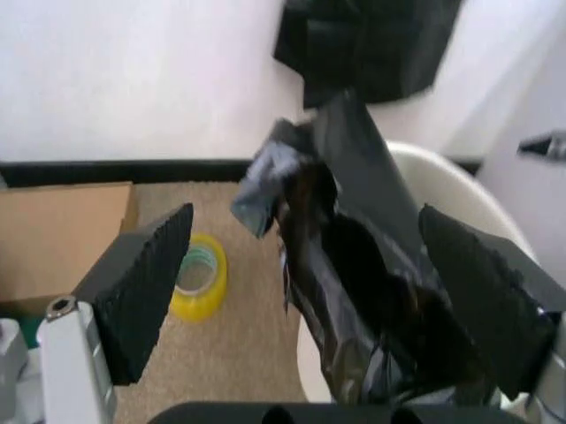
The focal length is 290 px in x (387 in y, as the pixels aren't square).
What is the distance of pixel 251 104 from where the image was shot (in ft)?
1.91

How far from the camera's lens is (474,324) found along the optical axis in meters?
0.09

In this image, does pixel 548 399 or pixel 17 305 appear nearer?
pixel 548 399

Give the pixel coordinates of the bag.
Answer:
(354,266)

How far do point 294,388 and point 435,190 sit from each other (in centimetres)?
32.5

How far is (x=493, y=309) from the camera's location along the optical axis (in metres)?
0.09

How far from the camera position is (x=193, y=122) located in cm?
58.9

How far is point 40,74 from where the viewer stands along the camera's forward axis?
494mm

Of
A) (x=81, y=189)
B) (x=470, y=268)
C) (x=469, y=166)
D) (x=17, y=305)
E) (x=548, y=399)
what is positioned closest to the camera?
(x=548, y=399)

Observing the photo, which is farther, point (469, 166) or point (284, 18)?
point (469, 166)

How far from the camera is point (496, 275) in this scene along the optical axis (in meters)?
0.08

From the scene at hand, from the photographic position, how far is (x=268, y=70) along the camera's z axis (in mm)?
546

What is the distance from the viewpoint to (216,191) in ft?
2.19

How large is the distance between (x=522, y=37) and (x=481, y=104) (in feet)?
0.38

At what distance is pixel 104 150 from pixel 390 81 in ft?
1.94

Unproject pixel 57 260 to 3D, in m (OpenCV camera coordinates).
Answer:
(-0.388, 0.056, 0.482)

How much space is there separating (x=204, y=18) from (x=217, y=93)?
0.11 m

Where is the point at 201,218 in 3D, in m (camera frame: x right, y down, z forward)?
(-0.180, 0.004, 0.626)
